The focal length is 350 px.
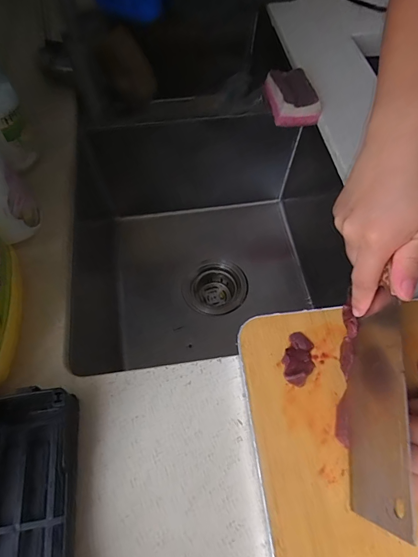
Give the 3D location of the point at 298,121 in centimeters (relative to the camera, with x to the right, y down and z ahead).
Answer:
(13.3, -23.4, 52.3)

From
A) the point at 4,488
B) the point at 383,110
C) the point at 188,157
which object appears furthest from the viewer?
the point at 188,157

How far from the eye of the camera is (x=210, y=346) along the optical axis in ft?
1.87

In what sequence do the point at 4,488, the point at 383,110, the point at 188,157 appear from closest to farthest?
the point at 383,110 < the point at 4,488 < the point at 188,157

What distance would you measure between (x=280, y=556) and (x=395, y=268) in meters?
0.23

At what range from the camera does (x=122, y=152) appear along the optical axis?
56.5 centimetres

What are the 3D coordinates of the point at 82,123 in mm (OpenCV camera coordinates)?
(-182, -224, 511)

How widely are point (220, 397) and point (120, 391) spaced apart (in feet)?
0.30

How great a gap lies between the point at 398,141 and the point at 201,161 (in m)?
0.42

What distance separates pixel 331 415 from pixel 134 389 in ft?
0.58

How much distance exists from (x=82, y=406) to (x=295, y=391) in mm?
193

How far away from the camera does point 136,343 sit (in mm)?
549

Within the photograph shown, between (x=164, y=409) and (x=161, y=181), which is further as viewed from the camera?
(x=161, y=181)

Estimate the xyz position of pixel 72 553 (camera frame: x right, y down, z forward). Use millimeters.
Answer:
(-103, 207, 268)

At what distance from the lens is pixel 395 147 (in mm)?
242

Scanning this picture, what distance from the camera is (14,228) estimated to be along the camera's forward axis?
0.37 meters

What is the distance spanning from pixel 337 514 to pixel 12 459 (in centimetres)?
26.6

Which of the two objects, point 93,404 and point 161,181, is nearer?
point 93,404

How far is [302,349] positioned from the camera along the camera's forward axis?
335mm

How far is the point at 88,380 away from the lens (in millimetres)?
332

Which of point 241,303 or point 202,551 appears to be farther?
point 241,303

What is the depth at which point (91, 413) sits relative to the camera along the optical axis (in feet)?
1.04

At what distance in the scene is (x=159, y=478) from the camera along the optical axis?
29.3 centimetres
